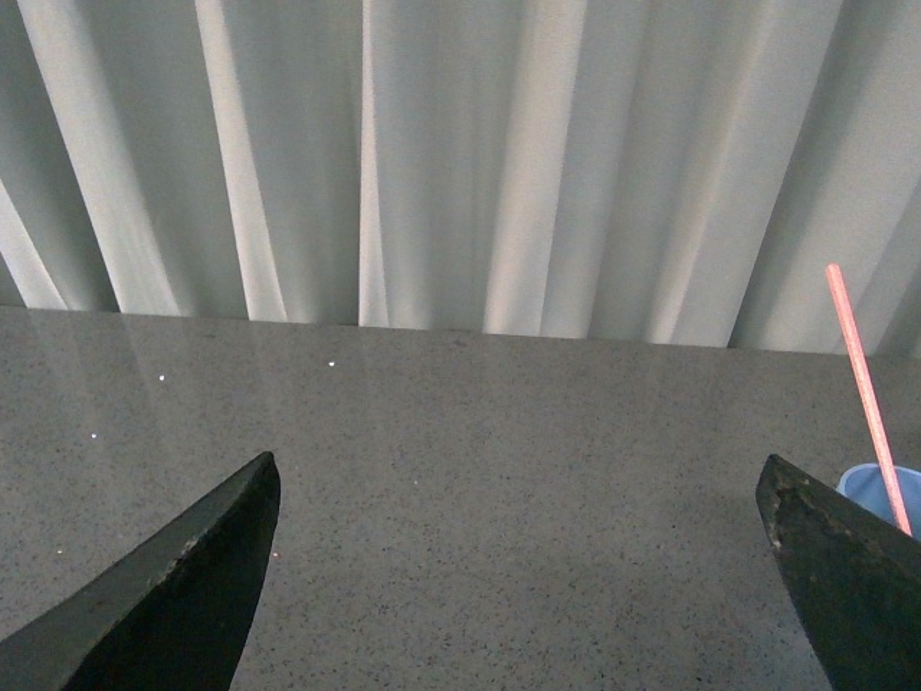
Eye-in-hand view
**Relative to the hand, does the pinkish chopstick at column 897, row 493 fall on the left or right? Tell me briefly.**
Hmm, right.

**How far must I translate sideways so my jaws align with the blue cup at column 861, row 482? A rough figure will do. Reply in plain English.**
0.24 m right to line up with the blue cup at column 861, row 482.

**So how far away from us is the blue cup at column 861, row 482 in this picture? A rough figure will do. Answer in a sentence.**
I'd estimate 0.35 m.

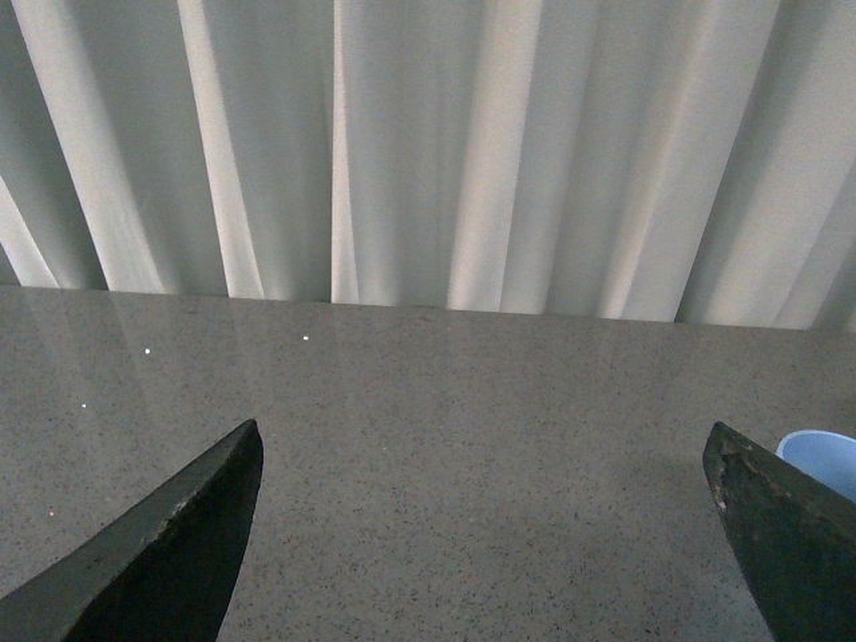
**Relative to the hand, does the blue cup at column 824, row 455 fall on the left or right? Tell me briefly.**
Hmm, right.

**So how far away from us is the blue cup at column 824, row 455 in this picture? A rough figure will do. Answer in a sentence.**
I'd estimate 0.36 m.

